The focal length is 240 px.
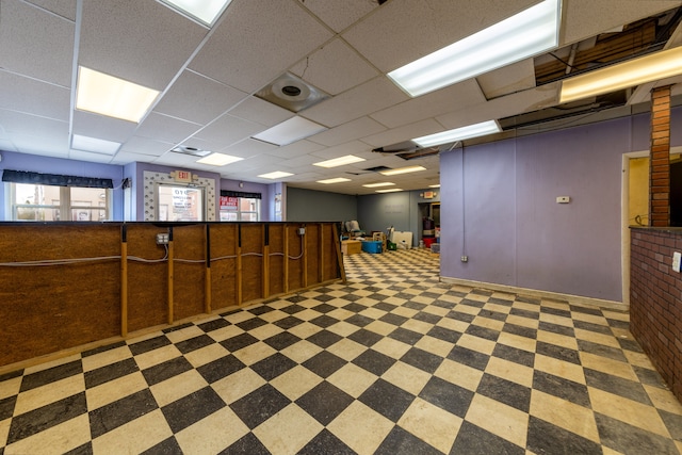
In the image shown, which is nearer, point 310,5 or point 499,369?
point 310,5

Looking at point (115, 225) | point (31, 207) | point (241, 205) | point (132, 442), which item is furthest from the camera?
point (241, 205)

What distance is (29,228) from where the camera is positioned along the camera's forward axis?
2.10 m

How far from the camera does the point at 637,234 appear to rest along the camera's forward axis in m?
2.62

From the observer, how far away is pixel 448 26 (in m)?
1.79

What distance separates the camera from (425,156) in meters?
5.45

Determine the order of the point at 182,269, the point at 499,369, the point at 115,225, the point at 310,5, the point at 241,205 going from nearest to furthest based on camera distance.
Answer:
the point at 310,5
the point at 499,369
the point at 115,225
the point at 182,269
the point at 241,205

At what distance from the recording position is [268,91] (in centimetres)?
272

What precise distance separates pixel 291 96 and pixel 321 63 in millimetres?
748

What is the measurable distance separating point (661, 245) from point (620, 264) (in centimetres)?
190

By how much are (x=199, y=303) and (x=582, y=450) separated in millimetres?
3705

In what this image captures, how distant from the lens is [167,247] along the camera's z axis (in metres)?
2.87

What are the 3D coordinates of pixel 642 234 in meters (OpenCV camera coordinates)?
(3.15, 0.08, 2.50)

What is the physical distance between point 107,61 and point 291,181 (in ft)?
23.1

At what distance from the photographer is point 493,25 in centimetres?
182

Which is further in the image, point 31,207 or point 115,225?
point 31,207

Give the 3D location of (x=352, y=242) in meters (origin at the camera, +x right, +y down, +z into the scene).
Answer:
(0.44, 0.59, 9.41)

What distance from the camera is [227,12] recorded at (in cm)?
168

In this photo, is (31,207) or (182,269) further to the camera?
(31,207)

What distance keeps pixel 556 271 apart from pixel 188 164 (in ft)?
26.8

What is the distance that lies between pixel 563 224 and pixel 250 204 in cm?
941

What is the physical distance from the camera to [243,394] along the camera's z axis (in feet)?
5.72

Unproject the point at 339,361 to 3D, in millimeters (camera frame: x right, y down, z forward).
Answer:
(-14, 1208, 2145)
